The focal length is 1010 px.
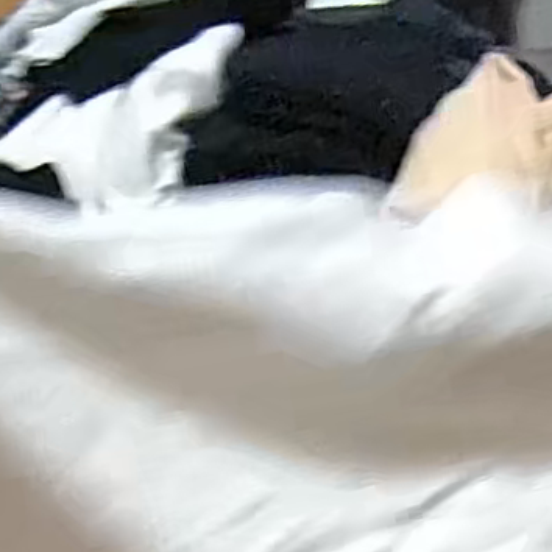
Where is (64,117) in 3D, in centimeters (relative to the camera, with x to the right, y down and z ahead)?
(-21.8, -16.4, 105.6)

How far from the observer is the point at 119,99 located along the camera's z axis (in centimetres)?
105.1

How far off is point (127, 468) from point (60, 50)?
0.832 meters

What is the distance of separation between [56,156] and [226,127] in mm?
172

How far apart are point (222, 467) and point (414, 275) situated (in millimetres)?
111

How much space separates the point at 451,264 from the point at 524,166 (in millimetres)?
494

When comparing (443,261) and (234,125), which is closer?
(443,261)

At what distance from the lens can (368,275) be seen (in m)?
0.416

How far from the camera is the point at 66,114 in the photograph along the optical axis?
106.0 cm

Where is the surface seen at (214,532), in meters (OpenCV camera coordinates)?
(-0.024, 0.102, 0.411)

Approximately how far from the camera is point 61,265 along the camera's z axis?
370 millimetres

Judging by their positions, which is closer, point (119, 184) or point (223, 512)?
point (223, 512)

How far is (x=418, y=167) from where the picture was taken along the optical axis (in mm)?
928

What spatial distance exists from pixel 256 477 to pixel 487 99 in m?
0.627

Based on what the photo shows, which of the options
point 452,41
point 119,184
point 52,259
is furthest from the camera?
point 452,41

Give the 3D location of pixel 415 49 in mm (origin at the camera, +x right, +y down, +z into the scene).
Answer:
(159, -259, 1141)

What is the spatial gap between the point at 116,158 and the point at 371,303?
644 millimetres

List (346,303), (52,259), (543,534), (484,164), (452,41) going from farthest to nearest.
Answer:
(452,41)
(484,164)
(543,534)
(346,303)
(52,259)

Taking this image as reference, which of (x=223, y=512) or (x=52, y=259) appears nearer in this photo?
(x=52, y=259)

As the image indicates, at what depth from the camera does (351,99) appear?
1.092 meters

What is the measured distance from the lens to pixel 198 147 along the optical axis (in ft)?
3.328

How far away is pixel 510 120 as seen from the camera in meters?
0.932

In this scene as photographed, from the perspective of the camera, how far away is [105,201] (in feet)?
3.312
